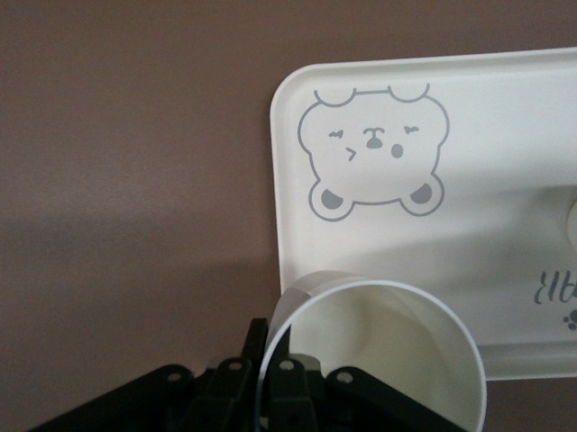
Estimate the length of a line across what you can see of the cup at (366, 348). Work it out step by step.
Physical size ≈ 8.3 cm
Edges: (266, 343), (480, 355)
Size in pixels = √((480 − 266)² + (355 − 343)²) = 214 px
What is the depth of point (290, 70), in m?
0.240
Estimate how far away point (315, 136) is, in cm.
24.0
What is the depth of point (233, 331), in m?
0.254
